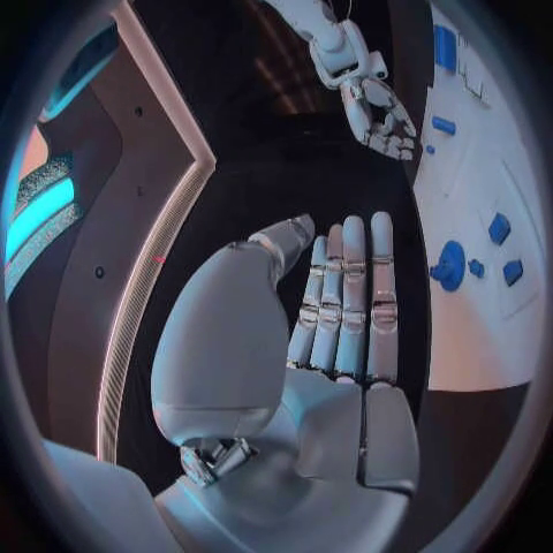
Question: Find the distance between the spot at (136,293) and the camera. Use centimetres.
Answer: 97.4 centimeters

